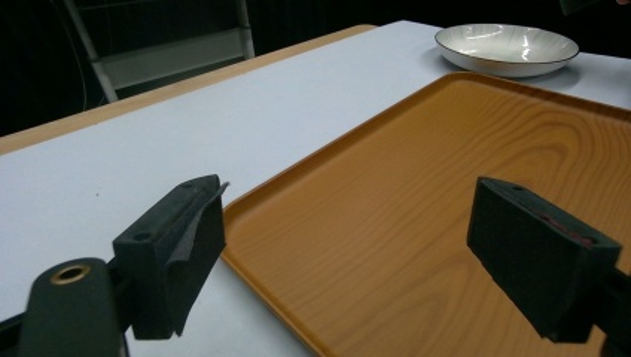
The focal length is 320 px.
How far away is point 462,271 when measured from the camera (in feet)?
0.646

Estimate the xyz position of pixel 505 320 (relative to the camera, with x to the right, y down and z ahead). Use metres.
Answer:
(0.102, 0.076, 0.172)

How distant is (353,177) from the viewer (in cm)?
26.9

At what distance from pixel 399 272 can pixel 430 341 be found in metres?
0.042

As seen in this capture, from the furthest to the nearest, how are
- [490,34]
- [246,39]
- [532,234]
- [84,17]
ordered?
[246,39]
[84,17]
[490,34]
[532,234]

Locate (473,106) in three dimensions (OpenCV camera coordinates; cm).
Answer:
(17.6, -8.1, 35.8)

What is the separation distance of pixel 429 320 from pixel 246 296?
0.105 m

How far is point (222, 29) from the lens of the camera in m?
1.661

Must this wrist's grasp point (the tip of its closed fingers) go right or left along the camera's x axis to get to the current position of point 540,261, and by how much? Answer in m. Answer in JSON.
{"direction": "right", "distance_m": 0.040}

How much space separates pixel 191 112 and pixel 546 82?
0.440 meters

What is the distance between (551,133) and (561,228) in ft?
1.005

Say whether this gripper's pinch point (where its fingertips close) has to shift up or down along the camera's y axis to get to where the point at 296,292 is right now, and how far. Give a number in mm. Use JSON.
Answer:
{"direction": "down", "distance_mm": 59}

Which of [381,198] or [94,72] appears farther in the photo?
[94,72]

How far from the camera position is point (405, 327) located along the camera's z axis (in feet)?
0.562

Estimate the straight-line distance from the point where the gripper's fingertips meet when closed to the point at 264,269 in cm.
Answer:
11.1

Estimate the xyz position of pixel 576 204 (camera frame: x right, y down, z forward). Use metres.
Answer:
(0.194, 0.019, 0.238)

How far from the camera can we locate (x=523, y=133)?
31.4 cm

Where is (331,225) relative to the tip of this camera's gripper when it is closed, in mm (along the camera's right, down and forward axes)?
(1, 26, 116)

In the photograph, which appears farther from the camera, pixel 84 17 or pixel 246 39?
pixel 246 39

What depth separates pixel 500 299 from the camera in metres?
0.182

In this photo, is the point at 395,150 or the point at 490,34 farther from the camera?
the point at 490,34

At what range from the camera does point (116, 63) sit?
1460mm

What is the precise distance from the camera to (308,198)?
252 millimetres

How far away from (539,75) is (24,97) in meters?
1.725

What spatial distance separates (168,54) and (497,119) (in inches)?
64.16

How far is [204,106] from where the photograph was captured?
1.270ft

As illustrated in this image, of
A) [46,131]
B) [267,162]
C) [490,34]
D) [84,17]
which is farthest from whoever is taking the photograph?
[84,17]
